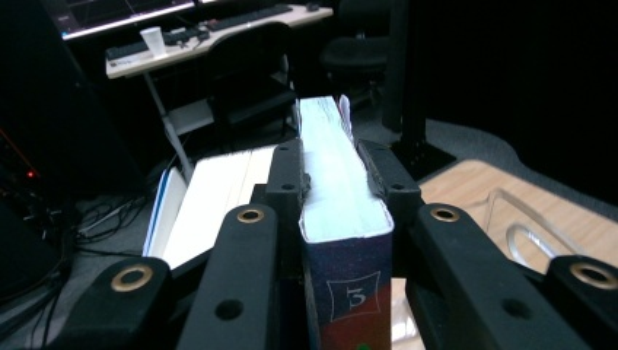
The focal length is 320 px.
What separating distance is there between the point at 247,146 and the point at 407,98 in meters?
0.996

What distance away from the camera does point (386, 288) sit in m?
0.080

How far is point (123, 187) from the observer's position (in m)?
1.549

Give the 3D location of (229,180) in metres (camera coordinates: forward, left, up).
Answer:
(0.182, 0.046, -0.003)

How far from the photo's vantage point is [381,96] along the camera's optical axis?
6.657ft

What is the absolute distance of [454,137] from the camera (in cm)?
161.0

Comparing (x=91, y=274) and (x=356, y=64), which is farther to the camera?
(x=356, y=64)

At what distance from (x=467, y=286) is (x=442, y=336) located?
0.059 ft

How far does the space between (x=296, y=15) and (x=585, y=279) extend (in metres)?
1.653

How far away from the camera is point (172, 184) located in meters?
0.193

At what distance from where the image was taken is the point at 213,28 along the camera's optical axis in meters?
1.459

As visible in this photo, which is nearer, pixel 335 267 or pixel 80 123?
pixel 335 267

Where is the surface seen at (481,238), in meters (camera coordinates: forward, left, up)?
(0.065, -0.036, -0.013)

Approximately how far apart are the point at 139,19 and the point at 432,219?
1.696 metres

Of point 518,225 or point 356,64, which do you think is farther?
point 356,64

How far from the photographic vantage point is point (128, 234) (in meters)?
1.500

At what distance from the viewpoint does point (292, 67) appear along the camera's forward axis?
6.240ft

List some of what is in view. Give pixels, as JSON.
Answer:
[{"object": "thick book", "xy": [338, 181]}]
